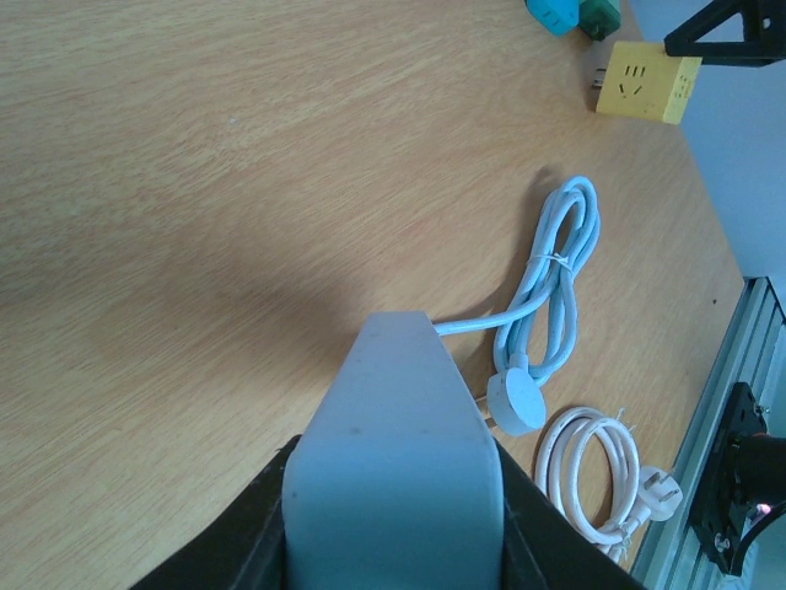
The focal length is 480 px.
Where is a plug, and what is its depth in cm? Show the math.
Pixel: (647, 85)
Edges: (605, 72), (690, 91)
Apparent span = √((690 − 605)² + (91 − 72)²) = 87 px
Physical span ≈ 7.1 cm
Depth = focal length × physical span ÷ apparent span = 480 × 7.1 ÷ 87 = 39.2 cm
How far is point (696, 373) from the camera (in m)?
0.482
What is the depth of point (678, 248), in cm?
50.5
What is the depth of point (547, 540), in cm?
6.1
